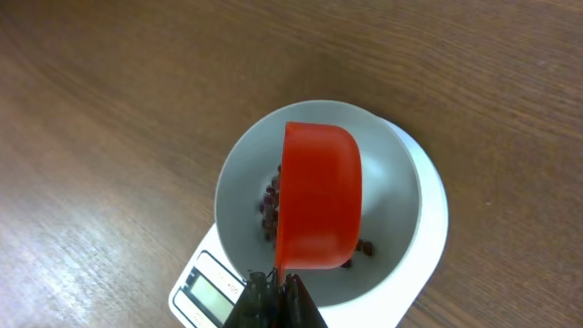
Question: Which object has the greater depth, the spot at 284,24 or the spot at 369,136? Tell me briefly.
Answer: Farther: the spot at 284,24

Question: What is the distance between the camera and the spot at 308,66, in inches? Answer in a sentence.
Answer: The depth is 12.2 in.

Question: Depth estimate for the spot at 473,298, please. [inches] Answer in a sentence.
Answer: It's about 8.8 in away.

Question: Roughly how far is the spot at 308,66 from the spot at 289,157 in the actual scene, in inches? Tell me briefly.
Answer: 8.9 in

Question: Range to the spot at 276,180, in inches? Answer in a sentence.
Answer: That's 9.2 in.

